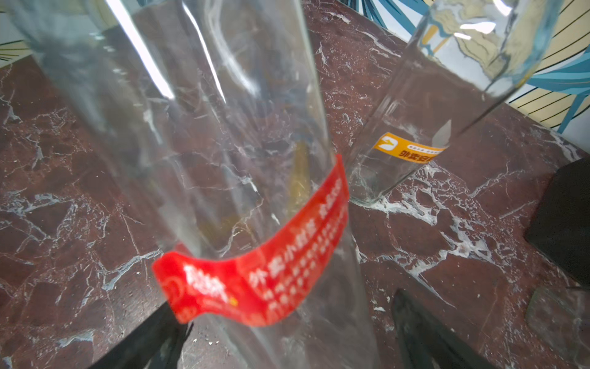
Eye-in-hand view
1. In this picture, how far from the camera is the spot at <487, 346>?
A: 8.5 in B: 4.3 in C: 6.0 in D: 3.0 in
A
2. In this picture, how far from the camera is the spot at <120, 214>?
A: 6.5 in B: 21.9 in C: 14.6 in D: 9.8 in
D
3. In this picture, how far from the camera is the spot at <530, 224>?
A: 5.0 in B: 10.6 in C: 2.3 in
B
4. In this picture, how far from the camera is the spot at <425, 325>?
A: 13.9 in B: 6.3 in C: 30.6 in D: 2.9 in
D
5. In this picture, how far from the camera is the spot at <483, 236>?
A: 2.5 in B: 1.2 in C: 10.3 in D: 5.0 in
C
6. In this picture, how far from the camera is the spot at <470, 225>?
A: 14.9 in B: 10.5 in
B
7. dist the spot at <480, 215> to the spot at <425, 325>?
A: 11.2 in B: 5.9 in C: 3.1 in
A
